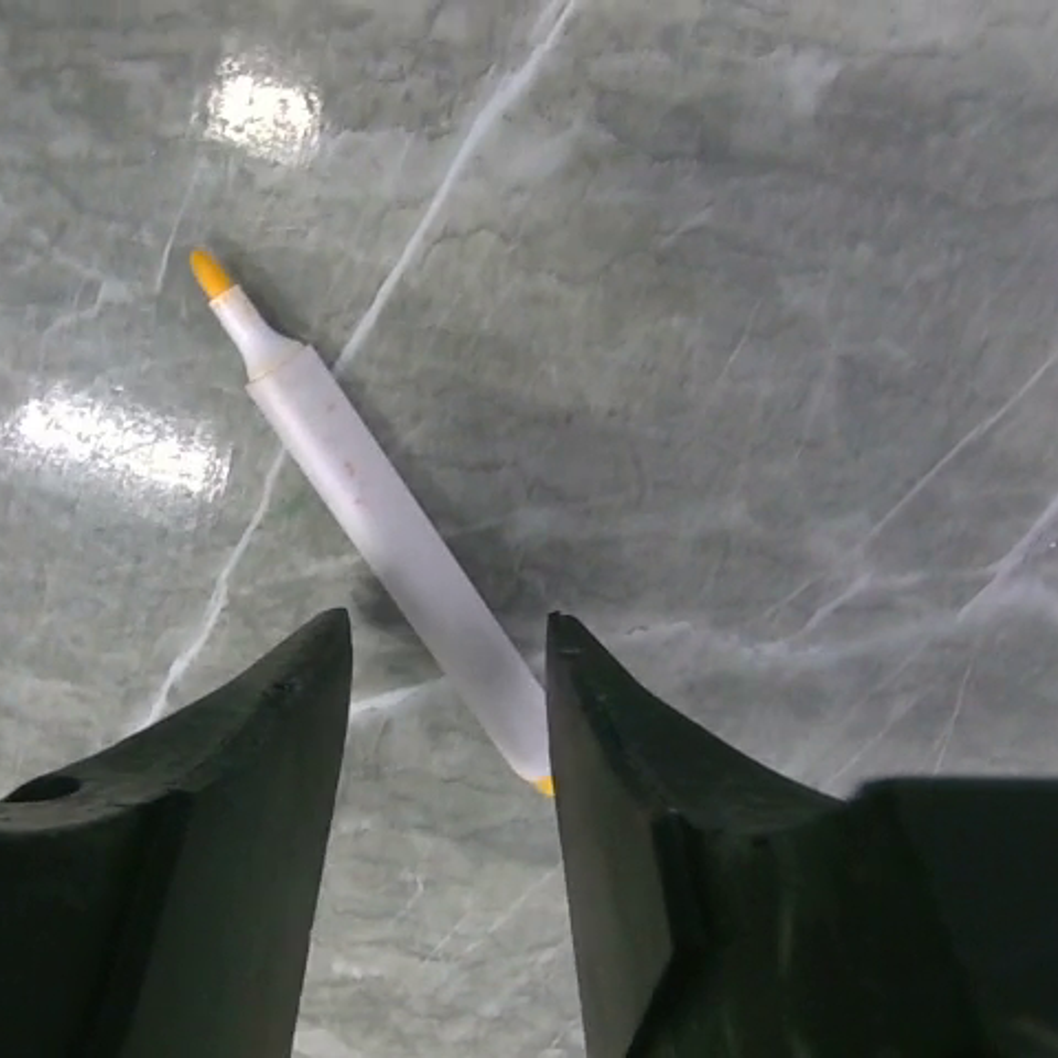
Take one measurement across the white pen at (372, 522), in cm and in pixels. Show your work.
True span: about 1.2 cm
Opposite edges: (351, 537), (411, 496)
Span in pixels = sqrt((411 - 351)^2 + (537 - 496)^2) = 73 px
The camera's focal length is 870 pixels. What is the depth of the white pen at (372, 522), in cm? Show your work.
Depth = focal length * true span / span in pixels = 870 * 1.2 / 73 = 14.3 cm
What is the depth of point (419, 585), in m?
0.15
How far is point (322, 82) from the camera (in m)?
0.12
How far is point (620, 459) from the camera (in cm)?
14.6
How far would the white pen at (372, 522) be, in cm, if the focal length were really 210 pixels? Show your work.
Depth = focal length * true span / span in pixels = 210 * 1.2 / 73 = 3.5 cm
